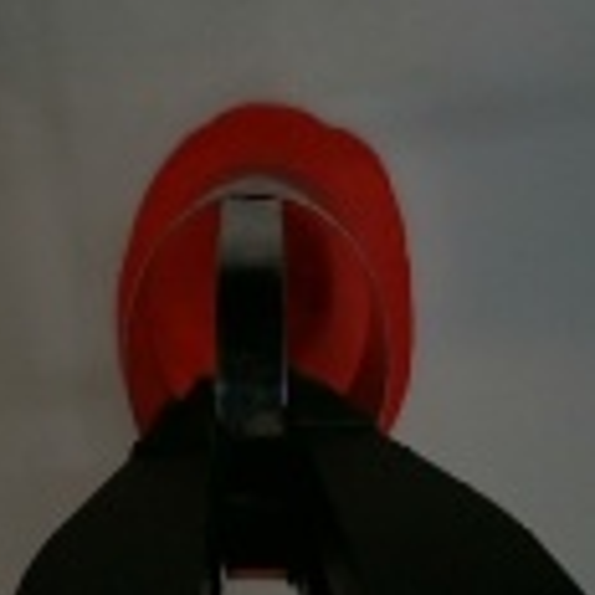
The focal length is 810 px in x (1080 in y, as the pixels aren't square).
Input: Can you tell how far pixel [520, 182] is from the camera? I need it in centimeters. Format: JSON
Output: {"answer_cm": 24.3}
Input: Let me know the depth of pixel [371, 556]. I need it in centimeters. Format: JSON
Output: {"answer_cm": 8.5}
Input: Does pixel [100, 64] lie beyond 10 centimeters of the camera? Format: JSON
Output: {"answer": true}
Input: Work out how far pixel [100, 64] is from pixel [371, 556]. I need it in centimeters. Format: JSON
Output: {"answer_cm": 17.2}
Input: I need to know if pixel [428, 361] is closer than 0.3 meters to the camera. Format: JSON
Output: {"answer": true}
